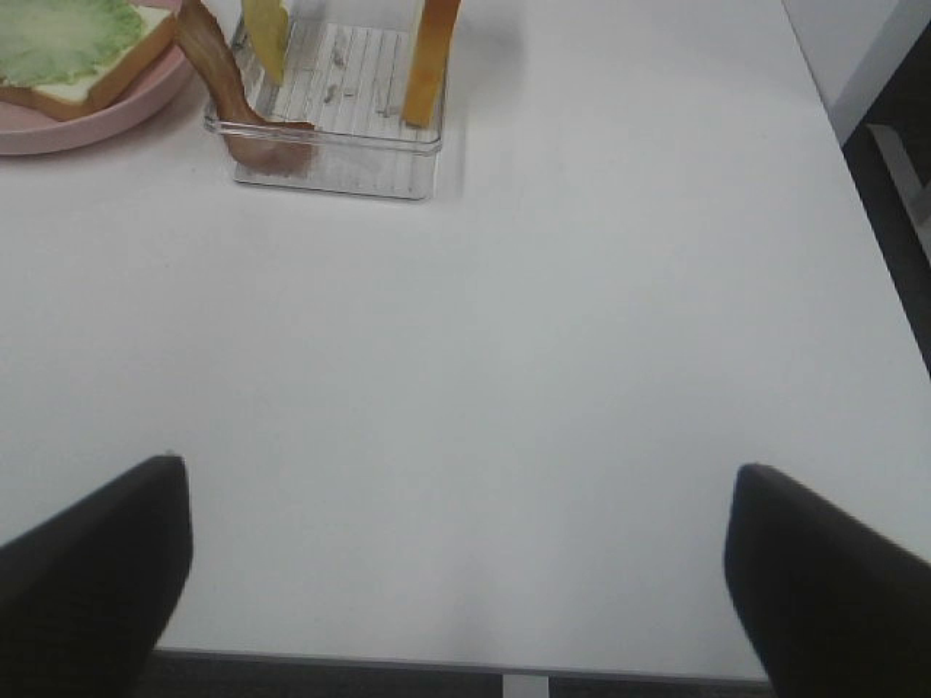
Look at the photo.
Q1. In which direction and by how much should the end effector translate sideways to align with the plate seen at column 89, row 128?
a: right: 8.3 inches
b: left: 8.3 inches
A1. b

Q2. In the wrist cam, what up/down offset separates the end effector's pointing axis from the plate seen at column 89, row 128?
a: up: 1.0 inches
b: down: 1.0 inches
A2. a

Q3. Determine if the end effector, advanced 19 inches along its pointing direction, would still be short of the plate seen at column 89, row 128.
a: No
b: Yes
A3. a

